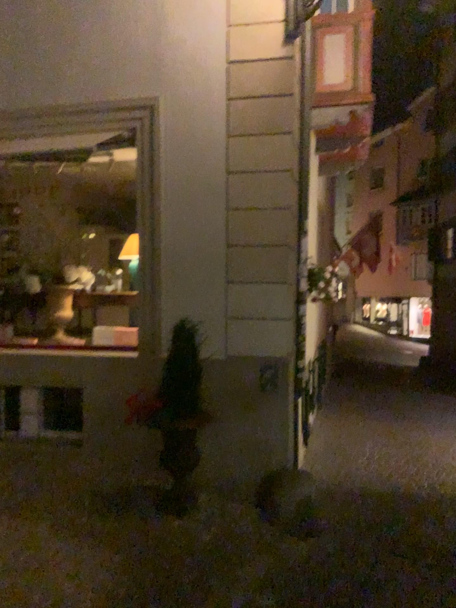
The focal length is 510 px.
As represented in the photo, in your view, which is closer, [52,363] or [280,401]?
[280,401]

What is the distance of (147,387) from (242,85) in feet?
9.11

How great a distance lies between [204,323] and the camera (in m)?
4.48

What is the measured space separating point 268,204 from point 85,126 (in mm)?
1839

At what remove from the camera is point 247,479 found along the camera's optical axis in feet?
14.5

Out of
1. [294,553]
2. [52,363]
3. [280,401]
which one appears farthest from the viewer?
[52,363]

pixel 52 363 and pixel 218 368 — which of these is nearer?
pixel 218 368

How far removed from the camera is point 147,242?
455 centimetres

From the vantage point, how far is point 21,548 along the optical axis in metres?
3.22

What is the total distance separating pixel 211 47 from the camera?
443 cm

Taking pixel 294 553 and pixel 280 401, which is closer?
pixel 294 553

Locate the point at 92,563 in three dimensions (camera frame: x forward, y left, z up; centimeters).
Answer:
(314, 83, -164)

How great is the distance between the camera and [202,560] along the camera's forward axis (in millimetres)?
3414

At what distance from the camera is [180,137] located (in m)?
4.50

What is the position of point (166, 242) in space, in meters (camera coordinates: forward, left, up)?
(4.53, 0.54, 0.49)

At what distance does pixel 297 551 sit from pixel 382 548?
660 millimetres

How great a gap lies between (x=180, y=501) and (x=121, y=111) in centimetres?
340

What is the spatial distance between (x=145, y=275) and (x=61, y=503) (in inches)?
77.5

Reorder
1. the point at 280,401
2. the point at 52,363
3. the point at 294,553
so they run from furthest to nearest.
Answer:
the point at 52,363 > the point at 280,401 > the point at 294,553

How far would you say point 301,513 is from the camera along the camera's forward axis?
13.4ft

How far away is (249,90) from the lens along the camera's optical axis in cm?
436

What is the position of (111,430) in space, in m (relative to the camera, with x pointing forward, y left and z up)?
(4.64, 1.05, -1.21)

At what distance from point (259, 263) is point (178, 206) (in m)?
0.88
